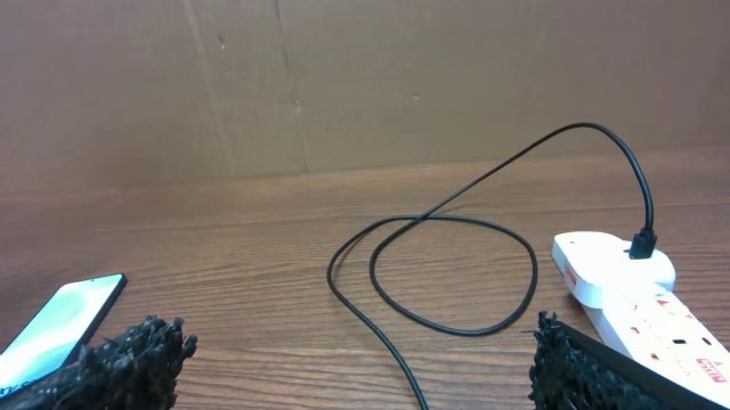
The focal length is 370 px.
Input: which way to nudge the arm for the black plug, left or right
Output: right
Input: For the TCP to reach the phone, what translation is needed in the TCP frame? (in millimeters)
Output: 301mm to the left, then 197mm down, then 184mm forward
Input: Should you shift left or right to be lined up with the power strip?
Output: right
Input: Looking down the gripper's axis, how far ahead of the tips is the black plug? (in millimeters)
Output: 167mm
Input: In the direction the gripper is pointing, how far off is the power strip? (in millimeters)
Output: 135mm
